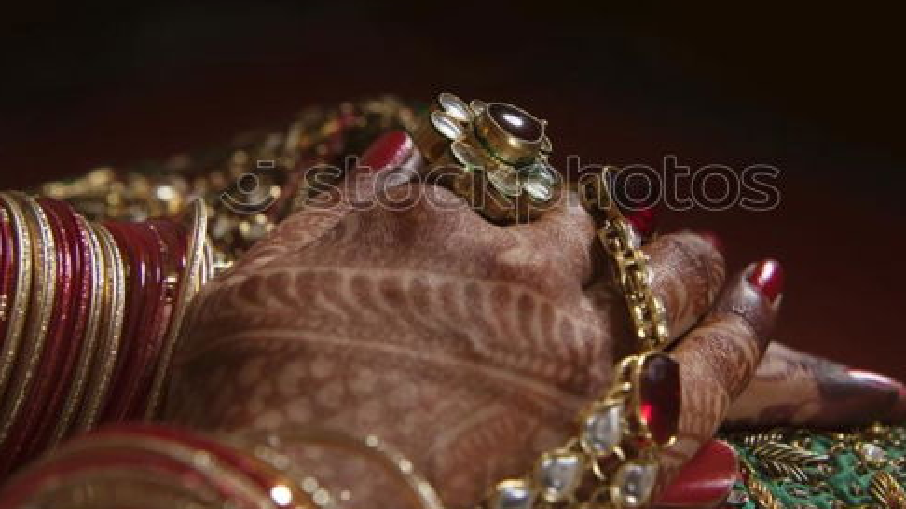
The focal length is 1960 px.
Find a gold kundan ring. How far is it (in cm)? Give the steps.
Location: (489, 157)
Edges: (427, 114), (554, 200)
Apparent span = sqrt((554 - 427)**2 + (200 - 114)**2) = 153 px
True span ~ 3.3 cm
Distance from the camera = focal length * true span / apparent span = 1960 * 3.3 / 153 = 42.3 cm
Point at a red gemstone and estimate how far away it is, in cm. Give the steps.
Location: (660, 396)
Edges: (658, 355), (662, 442)
Apparent span = sqrt((662 - 658)**2 + (442 - 355)**2) = 87 px
True span ~ 1.7 cm
Distance from the camera = focal length * true span / apparent span = 1960 * 1.7 / 87 = 38.3 cm
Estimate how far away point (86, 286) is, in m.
0.423
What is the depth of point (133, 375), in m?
0.427
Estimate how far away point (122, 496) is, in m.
0.332
